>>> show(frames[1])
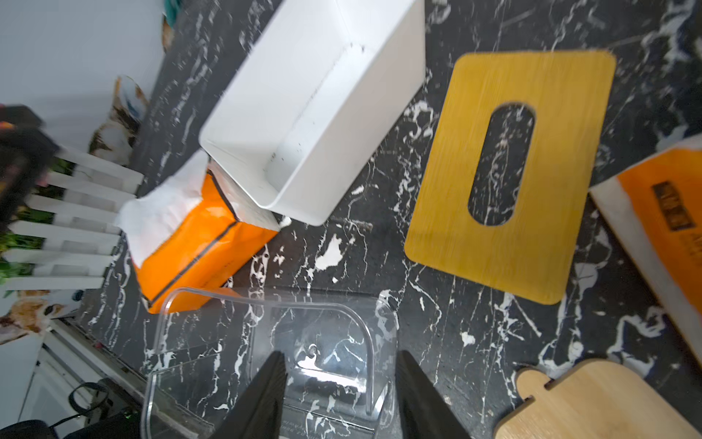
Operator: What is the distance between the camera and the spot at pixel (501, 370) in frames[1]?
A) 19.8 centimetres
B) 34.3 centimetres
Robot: A
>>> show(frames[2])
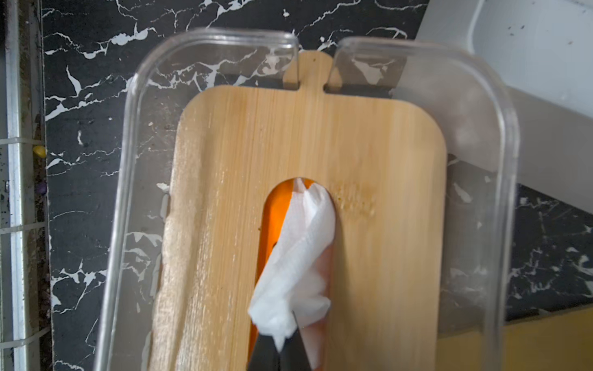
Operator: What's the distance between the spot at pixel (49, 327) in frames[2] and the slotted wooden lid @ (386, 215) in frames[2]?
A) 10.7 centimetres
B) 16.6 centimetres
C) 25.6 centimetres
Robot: C
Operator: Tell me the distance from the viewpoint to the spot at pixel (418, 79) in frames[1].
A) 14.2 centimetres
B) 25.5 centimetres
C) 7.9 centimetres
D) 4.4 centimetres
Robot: B
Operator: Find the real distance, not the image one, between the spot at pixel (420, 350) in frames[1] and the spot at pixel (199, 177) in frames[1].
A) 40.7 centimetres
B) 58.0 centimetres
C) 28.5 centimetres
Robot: C
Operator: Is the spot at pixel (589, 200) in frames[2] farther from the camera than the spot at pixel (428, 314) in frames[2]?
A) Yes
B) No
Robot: A
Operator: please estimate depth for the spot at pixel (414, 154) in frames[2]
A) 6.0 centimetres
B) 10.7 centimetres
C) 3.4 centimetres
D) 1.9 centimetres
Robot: B
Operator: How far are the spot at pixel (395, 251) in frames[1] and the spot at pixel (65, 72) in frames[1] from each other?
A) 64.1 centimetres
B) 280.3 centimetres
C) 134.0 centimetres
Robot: A
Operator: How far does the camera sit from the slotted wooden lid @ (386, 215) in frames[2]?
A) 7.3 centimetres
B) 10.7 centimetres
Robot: B
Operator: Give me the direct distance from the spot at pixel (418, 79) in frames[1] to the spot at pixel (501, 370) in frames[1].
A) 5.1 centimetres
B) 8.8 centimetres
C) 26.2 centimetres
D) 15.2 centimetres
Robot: C
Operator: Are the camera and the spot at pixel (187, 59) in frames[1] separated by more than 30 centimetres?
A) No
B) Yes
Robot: B
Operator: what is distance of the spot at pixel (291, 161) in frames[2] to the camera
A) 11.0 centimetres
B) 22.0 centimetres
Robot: A
